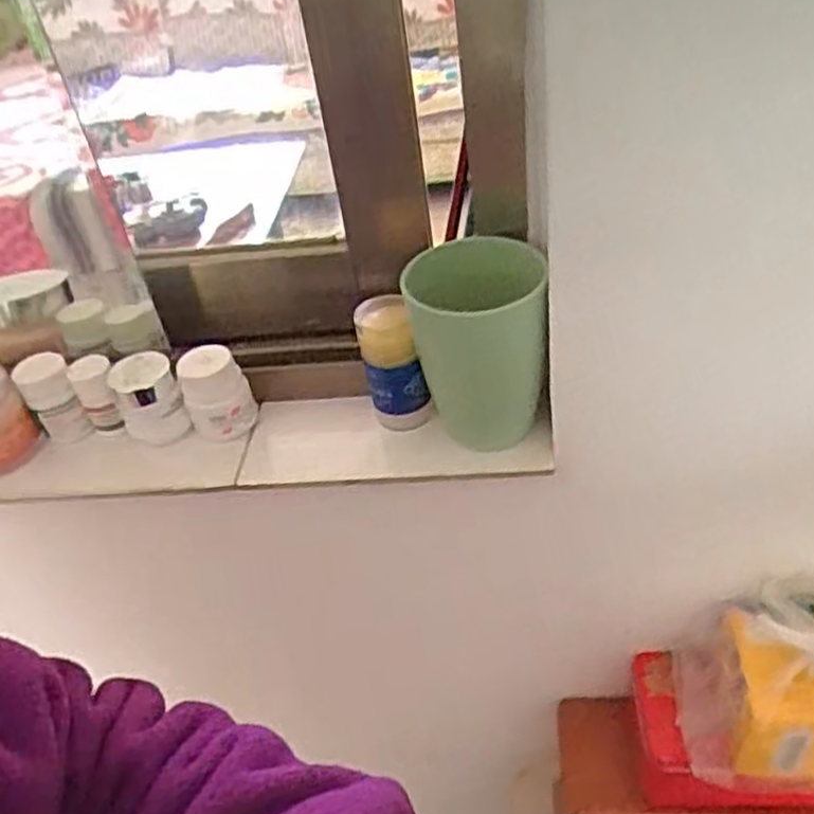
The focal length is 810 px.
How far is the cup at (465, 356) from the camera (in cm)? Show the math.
Endpoints: (476, 236), (477, 451)
Actual size ≈ 12.3 cm
Size in pixels = sqrt((477 - 476)^2 + (451 - 236)^2) = 215 px
Depth = focal length * actual size / size in pixels = 810 * 12.3 / 215 = 46.3 cm
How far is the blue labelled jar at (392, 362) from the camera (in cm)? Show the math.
Endpoints: (372, 297), (410, 429)
Actual size ≈ 8.2 cm
Size in pixels = sqrt((410 - 372)^2 + (429 - 297)^2) = 137 px
Depth = focal length * actual size / size in pixels = 810 * 8.2 / 137 = 48.5 cm
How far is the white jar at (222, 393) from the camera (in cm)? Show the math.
Endpoints: (198, 347), (235, 440)
Actual size ≈ 6.1 cm
Size in pixels = sqrt((235 - 198)^2 + (440 - 347)^2) = 100 px
Depth = focal length * actual size / size in pixels = 810 * 6.1 / 100 = 49.4 cm
